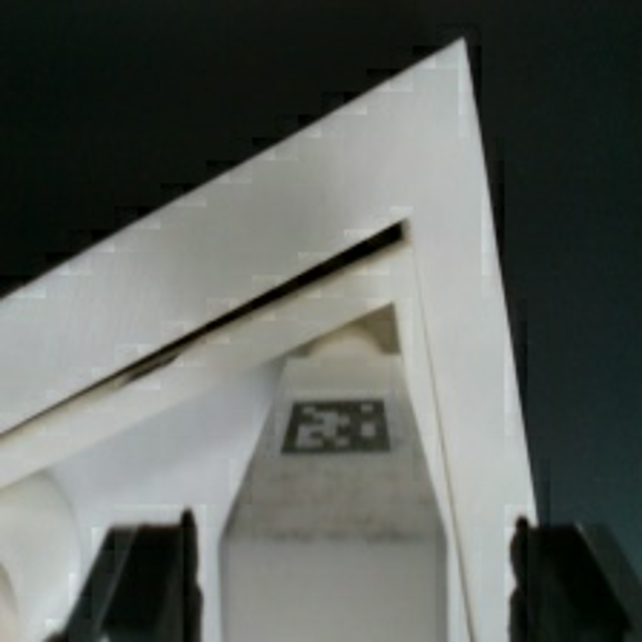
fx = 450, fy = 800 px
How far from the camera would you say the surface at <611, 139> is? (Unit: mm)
Approximately 136 millimetres
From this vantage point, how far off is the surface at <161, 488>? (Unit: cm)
Approximately 15.1 centimetres
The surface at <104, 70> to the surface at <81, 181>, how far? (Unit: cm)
Approximately 2.2 centimetres
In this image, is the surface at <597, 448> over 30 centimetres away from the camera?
No
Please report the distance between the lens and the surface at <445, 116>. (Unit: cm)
Approximately 11.3 centimetres
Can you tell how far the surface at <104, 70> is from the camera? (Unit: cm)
Approximately 14.5 centimetres
